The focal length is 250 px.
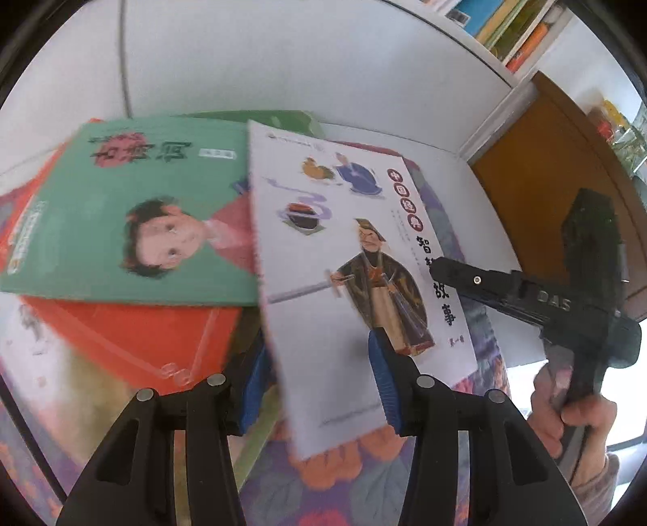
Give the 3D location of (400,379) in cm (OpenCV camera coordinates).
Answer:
(2.8, 3.9, 7.8)

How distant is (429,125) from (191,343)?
14.25 inches

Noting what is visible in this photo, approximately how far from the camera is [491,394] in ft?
0.201

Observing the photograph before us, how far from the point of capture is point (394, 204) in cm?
20.0

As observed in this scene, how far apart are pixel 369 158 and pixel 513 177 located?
0.900 ft

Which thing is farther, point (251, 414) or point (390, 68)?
point (390, 68)

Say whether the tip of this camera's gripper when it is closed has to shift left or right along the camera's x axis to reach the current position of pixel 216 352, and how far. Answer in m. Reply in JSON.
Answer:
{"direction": "left", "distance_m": 0.048}

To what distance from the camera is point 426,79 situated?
0.206 m

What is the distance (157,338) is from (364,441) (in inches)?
5.11

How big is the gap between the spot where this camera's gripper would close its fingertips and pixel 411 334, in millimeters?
67

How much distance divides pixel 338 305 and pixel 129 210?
0.134m

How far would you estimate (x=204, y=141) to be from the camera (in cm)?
15.1

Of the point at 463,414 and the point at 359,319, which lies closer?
the point at 463,414

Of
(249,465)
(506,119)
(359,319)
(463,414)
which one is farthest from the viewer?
(506,119)

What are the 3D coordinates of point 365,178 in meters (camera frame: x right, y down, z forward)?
(0.038, -0.078, 0.199)

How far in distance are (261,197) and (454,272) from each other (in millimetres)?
139

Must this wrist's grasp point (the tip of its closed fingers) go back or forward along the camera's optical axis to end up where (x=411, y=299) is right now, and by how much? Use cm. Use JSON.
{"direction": "forward", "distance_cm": 3.4}

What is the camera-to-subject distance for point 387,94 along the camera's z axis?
0.227 m

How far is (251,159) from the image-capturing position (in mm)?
156

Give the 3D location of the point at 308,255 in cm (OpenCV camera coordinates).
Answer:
(-0.7, -0.8, 14.5)

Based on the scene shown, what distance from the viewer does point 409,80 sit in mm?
208

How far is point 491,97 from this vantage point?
0.223 metres

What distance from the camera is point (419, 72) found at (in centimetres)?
19.6

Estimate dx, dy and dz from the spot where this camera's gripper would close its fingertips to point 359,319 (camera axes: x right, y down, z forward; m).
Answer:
(0.023, -0.005, 0.013)

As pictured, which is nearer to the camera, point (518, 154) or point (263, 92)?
point (263, 92)

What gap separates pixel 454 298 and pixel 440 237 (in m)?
0.061

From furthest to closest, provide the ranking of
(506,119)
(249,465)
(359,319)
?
(506,119), (359,319), (249,465)
